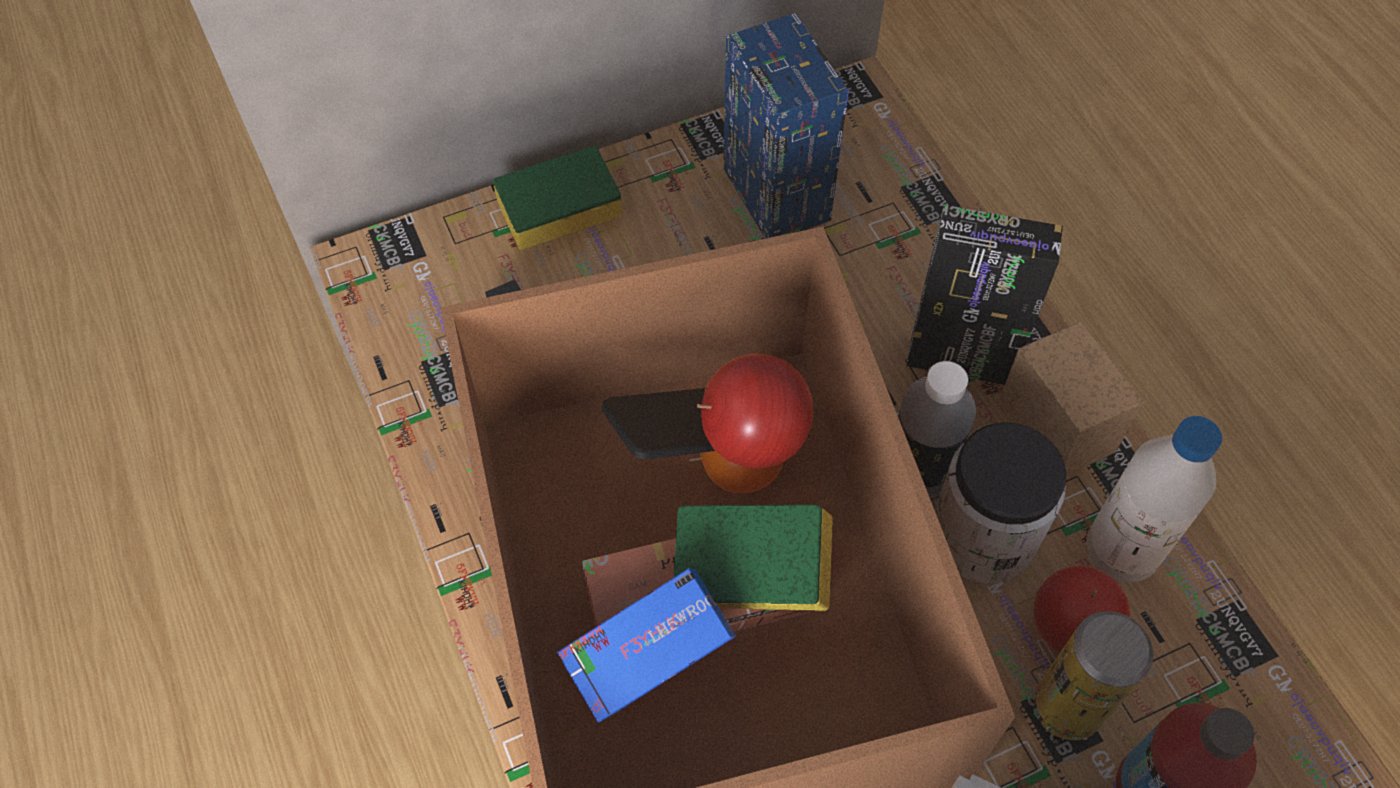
Could you estimate how far the box at 983,291 is from the camera? 1032 mm.
Compare point 729,195 with the bottle at 937,420: which one is closer to the camera? The bottle at 937,420.
dist point 729,195 to the box at 983,291? 311 mm.
Based on this photo, what's the distance between point 212,554 and the bottle at 937,420? 1153 mm.
